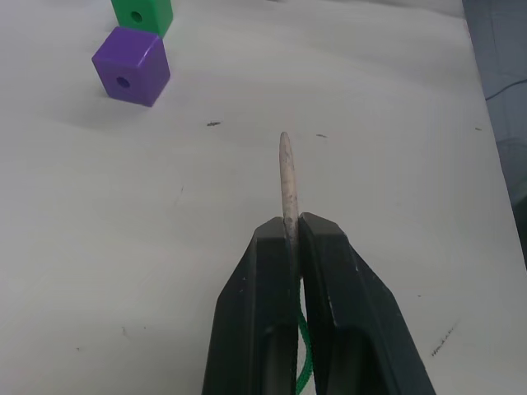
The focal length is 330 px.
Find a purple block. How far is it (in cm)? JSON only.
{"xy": [131, 67], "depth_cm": 16.3}
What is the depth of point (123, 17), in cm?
20.6
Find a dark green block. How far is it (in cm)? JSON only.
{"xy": [141, 12], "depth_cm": 20.1}
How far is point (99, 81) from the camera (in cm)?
19.5
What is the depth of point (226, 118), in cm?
18.6
